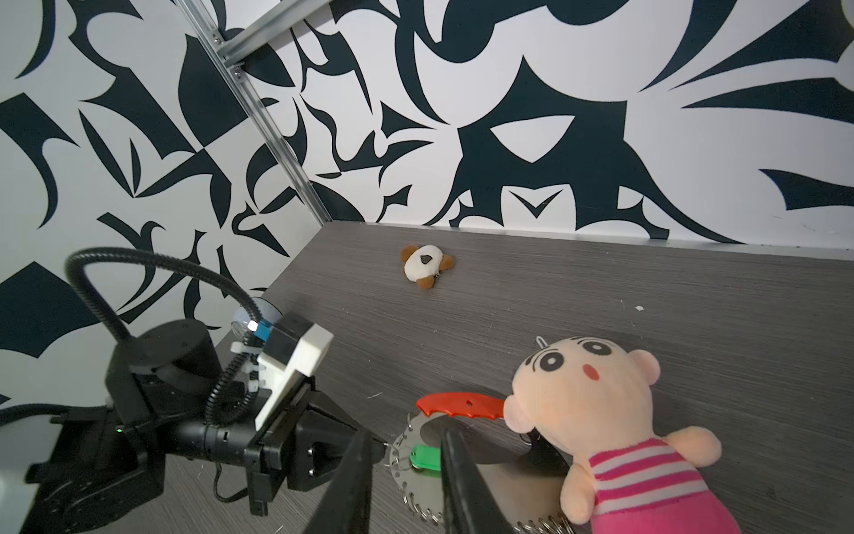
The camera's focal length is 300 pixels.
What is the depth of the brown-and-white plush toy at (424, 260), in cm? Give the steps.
True size: about 7.3 cm
Edge pixels: (407, 278), (438, 248)
Apparent size = sqrt((438 - 407)^2 + (278 - 248)^2) = 43 px
Depth = focal length * true size / apparent size = 300 * 7.3 / 43 = 50.9 cm
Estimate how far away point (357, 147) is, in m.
0.65
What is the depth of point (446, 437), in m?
0.09
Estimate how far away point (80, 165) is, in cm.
51.1
